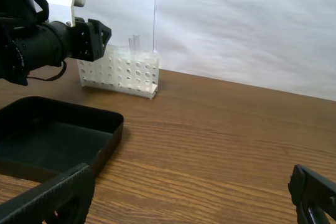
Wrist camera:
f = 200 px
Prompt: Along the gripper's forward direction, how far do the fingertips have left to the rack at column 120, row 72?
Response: That'd be 0.379m.

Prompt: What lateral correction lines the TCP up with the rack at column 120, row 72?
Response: For the rack at column 120, row 72: 0.168m left.

